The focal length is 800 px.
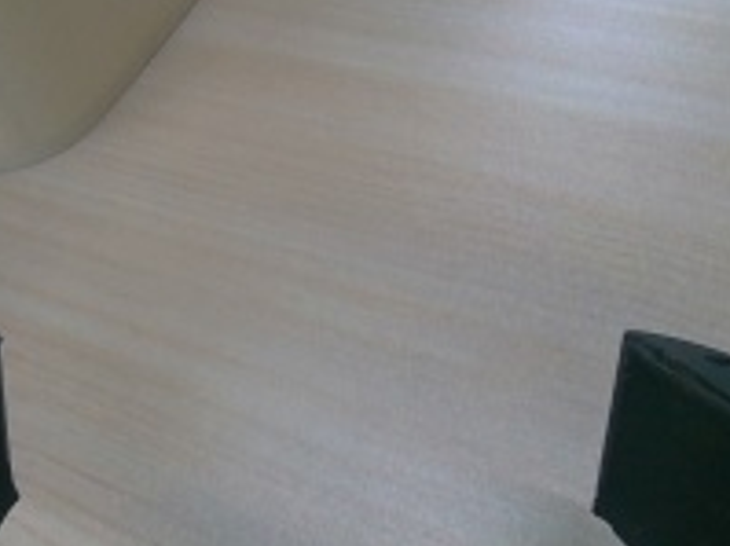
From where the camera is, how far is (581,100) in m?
0.169

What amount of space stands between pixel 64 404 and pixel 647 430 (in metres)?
0.093

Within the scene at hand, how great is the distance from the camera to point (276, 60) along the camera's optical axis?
7.18 inches

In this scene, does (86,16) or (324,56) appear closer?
(86,16)

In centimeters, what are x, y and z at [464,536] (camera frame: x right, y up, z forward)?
(1.4, -3.9, 11.9)

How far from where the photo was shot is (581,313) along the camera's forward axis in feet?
0.462

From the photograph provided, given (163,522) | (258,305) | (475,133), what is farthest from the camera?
(475,133)

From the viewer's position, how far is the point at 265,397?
0.437 ft

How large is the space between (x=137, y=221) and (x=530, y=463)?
0.087 metres

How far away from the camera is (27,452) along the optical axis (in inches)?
5.04

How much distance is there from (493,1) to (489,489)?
11.5cm

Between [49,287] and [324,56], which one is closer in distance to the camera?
[49,287]

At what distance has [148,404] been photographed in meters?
0.133

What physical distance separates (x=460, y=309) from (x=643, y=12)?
0.279 ft

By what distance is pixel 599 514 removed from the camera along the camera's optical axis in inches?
4.69

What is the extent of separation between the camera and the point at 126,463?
12.7cm

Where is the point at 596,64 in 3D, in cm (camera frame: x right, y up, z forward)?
(4.6, 4.2, 17.5)

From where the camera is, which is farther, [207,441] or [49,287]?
[49,287]

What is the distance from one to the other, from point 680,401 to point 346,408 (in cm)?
5.7

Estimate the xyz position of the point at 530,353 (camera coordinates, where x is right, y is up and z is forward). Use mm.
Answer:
(26, -13, 136)

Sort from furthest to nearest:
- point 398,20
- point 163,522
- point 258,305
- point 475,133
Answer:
point 398,20 > point 475,133 > point 258,305 > point 163,522

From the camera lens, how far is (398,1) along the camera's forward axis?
191mm

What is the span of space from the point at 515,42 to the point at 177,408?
107 mm
